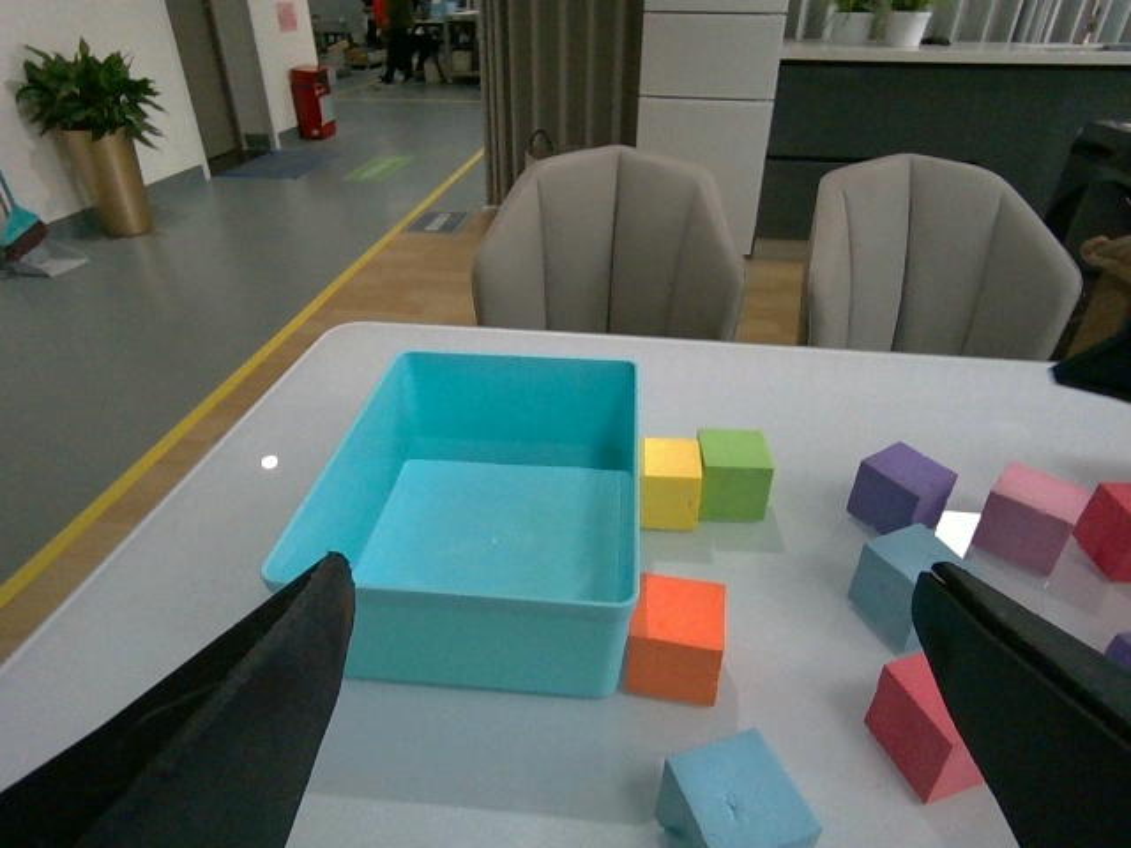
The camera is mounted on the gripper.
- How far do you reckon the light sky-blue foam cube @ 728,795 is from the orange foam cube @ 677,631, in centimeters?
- About 11.0 cm
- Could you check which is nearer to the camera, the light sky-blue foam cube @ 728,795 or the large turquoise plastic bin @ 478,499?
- The light sky-blue foam cube
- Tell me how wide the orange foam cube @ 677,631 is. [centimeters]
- About 5.9 cm
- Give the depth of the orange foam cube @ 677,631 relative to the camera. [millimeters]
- About 453 mm
